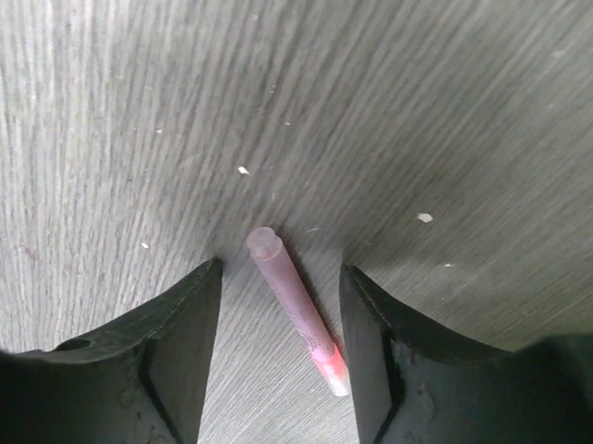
**Question:** The pinkish-red pen seen at column 290, row 299: more than 0.29 m from the lens or not? Answer yes or no.
**Answer:** no

**Question:** The desk seen at column 76, row 138: more than 0.2 m from the lens or not? Answer yes or no.
**Answer:** no

**Question:** Pixel column 454, row 131: more than 0.2 m from the lens or not? Answer yes or no.
**Answer:** no

**Question:** Pixel column 448, row 262: more than 0.1 m from the lens or not? Answer yes or no.
**Answer:** yes

**Question:** Pixel column 224, row 350: more than 0.08 m from the lens or not? Answer yes or no.
**Answer:** yes

**Question:** Pixel column 357, row 325: more than 0.2 m from the lens or not? Answer yes or no.
**Answer:** no

